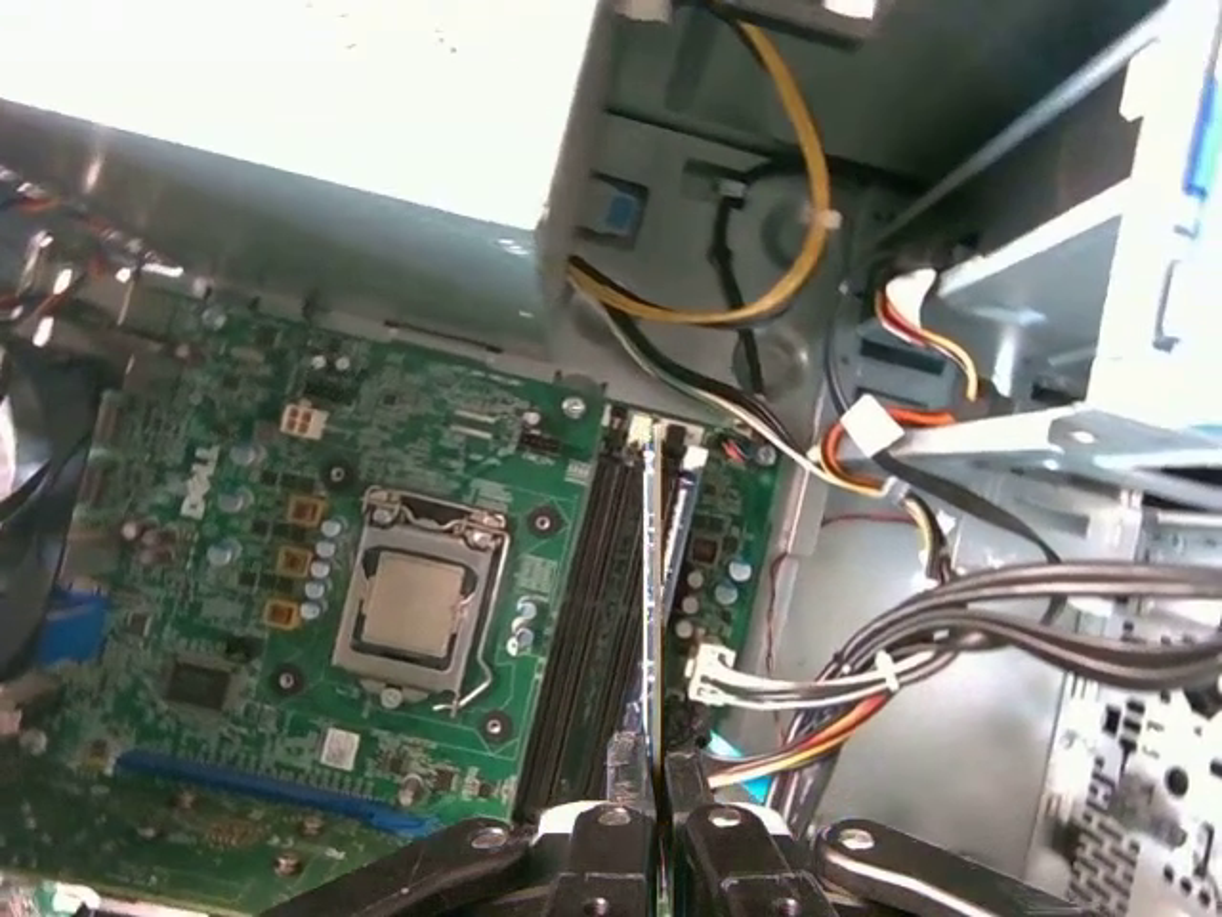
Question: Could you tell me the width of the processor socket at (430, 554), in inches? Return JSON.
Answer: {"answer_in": 1.9}

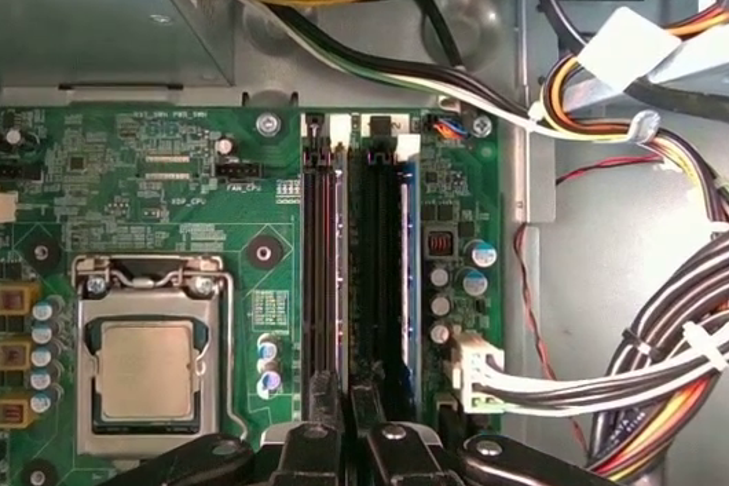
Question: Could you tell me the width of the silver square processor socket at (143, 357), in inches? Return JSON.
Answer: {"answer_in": 1.2}

